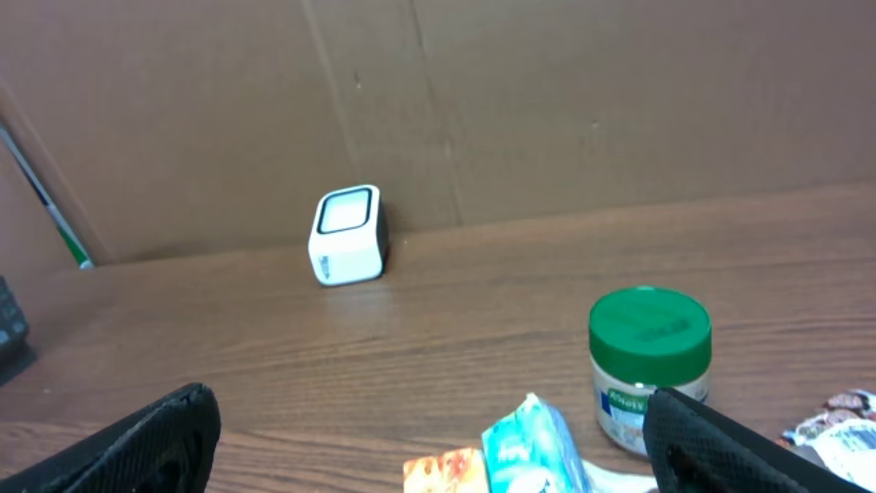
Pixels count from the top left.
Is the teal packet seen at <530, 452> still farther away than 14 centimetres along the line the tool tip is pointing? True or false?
False

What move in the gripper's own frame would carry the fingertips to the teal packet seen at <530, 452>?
0.052 metres right, 0.132 metres down and 0.101 metres forward

